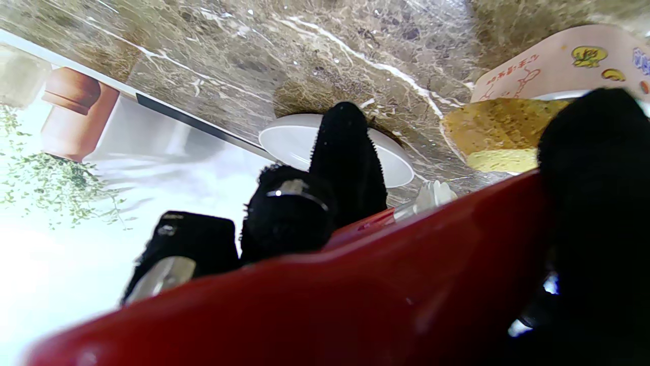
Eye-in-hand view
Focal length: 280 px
what is distance of point x=230, y=208 to the camera
[1] 686 millimeters
[2] 2215 millimeters
[3] 1232 millimeters
[4] 381 millimeters
1
what is distance of the box wall at pixel x=553, y=64 to the camera
[1] 80 millimeters
[2] 165 millimeters
2
what is distance of point x=74, y=144 to the camera
[1] 516 millimeters
[2] 328 millimeters
1
what is distance of point x=330, y=32 to the camera
[1] 147 millimeters
[2] 60 millimeters
[3] 230 millimeters
[4] 94 millimeters
3
what is distance of point x=204, y=112 to the camera
[1] 191 millimeters
[2] 512 millimeters
[3] 312 millimeters
[4] 116 millimeters
2
